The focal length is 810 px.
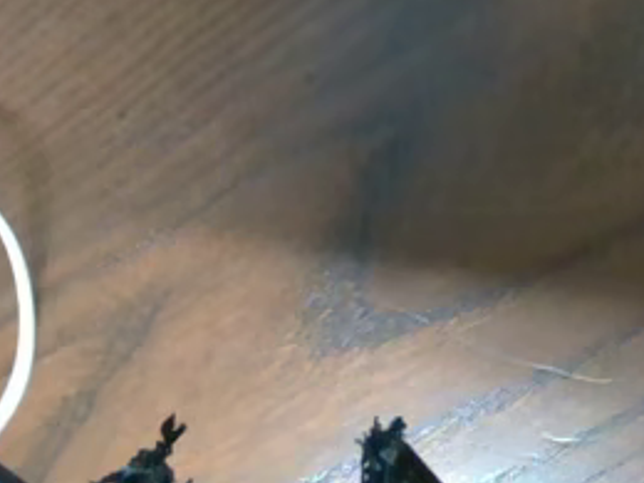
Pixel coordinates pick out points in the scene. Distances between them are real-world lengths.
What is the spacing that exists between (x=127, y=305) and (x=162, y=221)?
0.03 meters

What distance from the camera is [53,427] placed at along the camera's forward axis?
0.743 feet

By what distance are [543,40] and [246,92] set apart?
7.8cm

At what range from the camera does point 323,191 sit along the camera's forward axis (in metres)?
0.21

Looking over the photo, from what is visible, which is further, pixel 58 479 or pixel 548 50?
pixel 58 479

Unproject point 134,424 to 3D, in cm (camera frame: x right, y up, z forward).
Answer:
(-5.3, -5.1, 22.2)

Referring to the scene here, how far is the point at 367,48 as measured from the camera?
0.21 metres

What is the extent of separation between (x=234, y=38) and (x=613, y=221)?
109mm

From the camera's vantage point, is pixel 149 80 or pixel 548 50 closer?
pixel 548 50

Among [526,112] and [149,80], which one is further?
[149,80]

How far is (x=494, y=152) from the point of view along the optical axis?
8.11 inches

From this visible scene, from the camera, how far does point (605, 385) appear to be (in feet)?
0.65

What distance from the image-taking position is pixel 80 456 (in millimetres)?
224

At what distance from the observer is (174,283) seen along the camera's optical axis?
0.22m

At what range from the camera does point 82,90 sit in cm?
23.0

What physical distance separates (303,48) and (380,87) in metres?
0.02

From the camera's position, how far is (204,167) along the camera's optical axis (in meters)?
0.22

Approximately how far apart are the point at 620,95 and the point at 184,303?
12.3 centimetres

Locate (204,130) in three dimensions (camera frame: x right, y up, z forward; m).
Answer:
(-0.033, 0.031, 0.222)

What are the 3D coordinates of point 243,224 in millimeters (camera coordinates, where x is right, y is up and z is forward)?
(-22, 5, 218)

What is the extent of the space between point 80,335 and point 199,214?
0.05 metres
